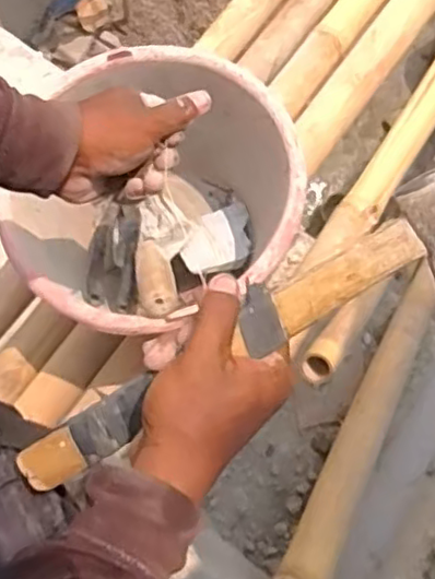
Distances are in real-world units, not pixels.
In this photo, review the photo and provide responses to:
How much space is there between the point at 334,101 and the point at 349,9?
0.15m

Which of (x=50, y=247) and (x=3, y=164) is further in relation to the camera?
(x=50, y=247)

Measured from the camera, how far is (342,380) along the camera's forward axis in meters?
1.41

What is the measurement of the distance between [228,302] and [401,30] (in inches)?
24.96

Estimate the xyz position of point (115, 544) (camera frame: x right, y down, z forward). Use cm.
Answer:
(-5.1, 12.6, 36.2)

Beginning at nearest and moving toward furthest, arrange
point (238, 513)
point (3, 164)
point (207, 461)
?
point (207, 461)
point (3, 164)
point (238, 513)

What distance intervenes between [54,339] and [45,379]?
0.05 metres

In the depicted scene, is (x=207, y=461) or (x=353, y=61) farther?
(x=353, y=61)

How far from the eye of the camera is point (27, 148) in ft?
1.43

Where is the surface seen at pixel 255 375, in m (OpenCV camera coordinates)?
(0.022, 0.049, 0.409)

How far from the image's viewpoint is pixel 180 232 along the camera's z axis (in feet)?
2.51

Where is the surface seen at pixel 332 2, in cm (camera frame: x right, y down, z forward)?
(15.8, -39.2, 91.3)

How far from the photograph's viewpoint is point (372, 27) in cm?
89.3

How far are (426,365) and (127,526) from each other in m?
1.19

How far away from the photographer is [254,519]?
4.529 feet

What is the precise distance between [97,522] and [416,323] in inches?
39.86

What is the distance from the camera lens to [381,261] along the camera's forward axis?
0.40 meters

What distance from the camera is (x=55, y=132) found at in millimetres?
437

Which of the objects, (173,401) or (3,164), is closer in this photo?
(173,401)

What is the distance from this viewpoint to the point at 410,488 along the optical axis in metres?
1.11

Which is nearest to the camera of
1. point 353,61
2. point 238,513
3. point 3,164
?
point 3,164

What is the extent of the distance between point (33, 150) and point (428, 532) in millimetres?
668

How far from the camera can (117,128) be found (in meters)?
0.47
